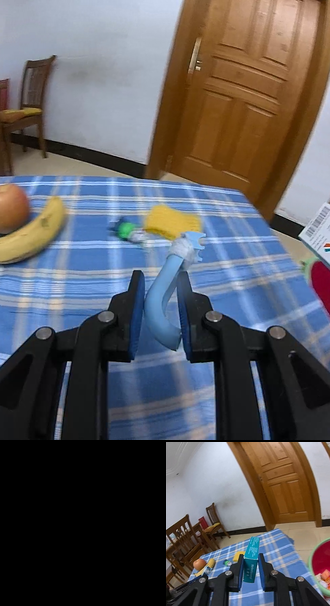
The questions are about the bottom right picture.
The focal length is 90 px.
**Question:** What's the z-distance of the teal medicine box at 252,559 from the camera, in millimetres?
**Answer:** 113 mm.

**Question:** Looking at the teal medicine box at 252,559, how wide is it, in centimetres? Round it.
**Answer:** 2 cm.

